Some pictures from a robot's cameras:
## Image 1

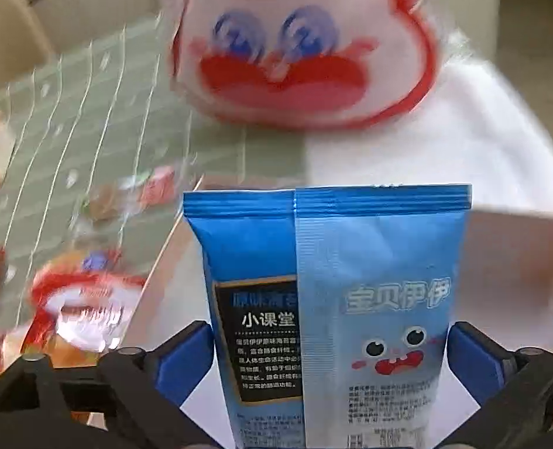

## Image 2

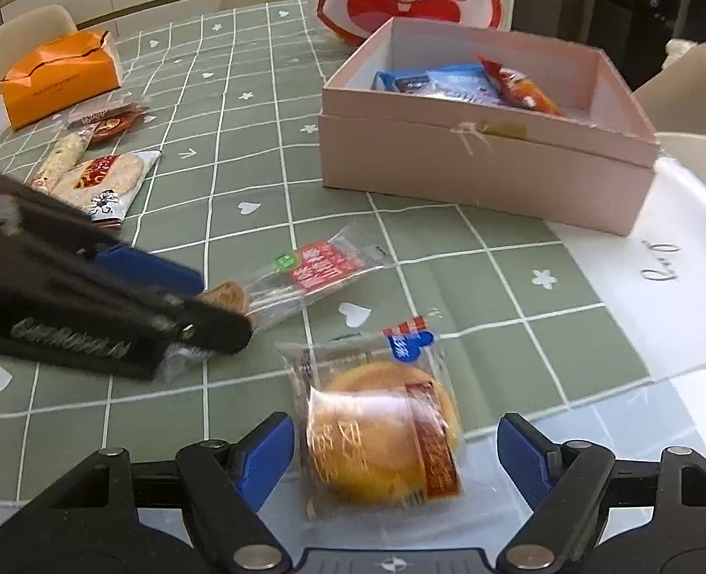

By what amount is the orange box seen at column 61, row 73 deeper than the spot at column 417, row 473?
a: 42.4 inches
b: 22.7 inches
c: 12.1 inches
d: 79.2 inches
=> c
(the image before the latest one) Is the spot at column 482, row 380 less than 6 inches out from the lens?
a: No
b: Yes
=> b
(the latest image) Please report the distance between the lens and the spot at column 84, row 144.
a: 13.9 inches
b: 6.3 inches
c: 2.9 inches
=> a
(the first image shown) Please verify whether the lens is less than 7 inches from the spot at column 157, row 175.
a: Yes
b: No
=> b
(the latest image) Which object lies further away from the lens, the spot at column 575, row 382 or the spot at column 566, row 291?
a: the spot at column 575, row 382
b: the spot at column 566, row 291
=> b
